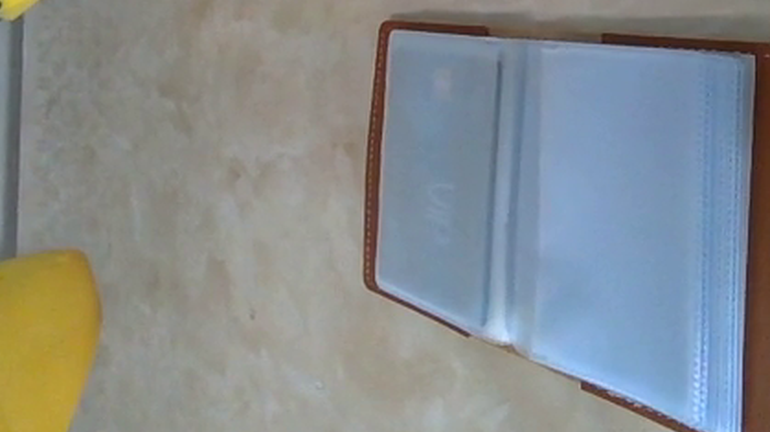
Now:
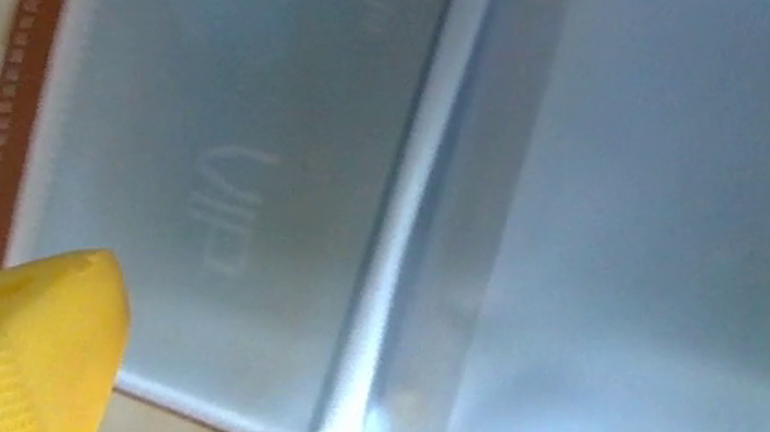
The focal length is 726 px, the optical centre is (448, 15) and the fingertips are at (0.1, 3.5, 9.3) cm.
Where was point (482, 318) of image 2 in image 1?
[541, 258]
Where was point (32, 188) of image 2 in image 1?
[380, 214]
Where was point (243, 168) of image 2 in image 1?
[442, 192]
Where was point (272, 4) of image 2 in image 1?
[441, 116]
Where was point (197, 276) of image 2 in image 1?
[434, 246]
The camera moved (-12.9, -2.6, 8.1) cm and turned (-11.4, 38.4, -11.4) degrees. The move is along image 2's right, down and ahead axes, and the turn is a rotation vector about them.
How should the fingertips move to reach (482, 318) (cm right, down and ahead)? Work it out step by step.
In image 1: (541, 258)
Lens distortion: small
Corrected for the turn = (541, 258) rotated by (11.4, -38.4, 11.4) degrees = (-25, 90)
Shift in x = -25 - 482 = -507 px
Pixels from centre = -25 - 448 = -473 px
Depth = (focal length × move right - pixels from centre × move ahead) / shift = (726 × (-12.9) - (-473) × 8.1) / (-507) = (-9365.4 - (-3831.3)) / (-507) = -5534.1 / (-507) = 10.9 cm
Right of the camera = (x - centre x) × depth / focal length = (482 - 448) × 10.9 / 726 = 0.5 cm
Down from the camera = (y - centre y) × depth / focal length = (318 - 15) × 10.9 / 726 = 4.5 cm
From the fingertips = (right, down, depth) - fingertips = (0.5, 4.5, 10.9) - (0.1, 3.5, 9.3) = (0.4, 1.0, 1.6) cm
Would closing now pinch that exact spot? maybe
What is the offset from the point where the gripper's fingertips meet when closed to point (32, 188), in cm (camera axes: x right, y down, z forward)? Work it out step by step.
In image 1: (380, 214)
Lens distortion: small
Corrected for the turn = (380, 214) rotated by (11.4, -38.4, 11.4) degrees = (-272, 22)
Shift in x = -272 - 32 = -304 px
Pixels from centre = -272 - 448 = -720 px
Depth = (focal length × move right - pixels from centre × move ahead) / shift = (726 × (-12.9) - (-720) × 8.1) / (-304) = (-9365.4 - (-5832)) / (-304) = -3533.4 / (-304) = 11.6 cm
Right of the camera = (x - centre x) × depth / focal length = (32 - 448) × 11.6 / 726 = -6.6 cm
Down from the camera = (y - centre y) × depth / focal length = (188 - 15) × 11.6 / 726 = 2.8 cm
From the fingertips = (right, down, depth) - fingertips = (-6.6, 2.8, 11.6) - (0.1, 3.5, 9.3) = (-6.7, -0.7, 2.3) cm
Would closing now pinch that exact spot? no
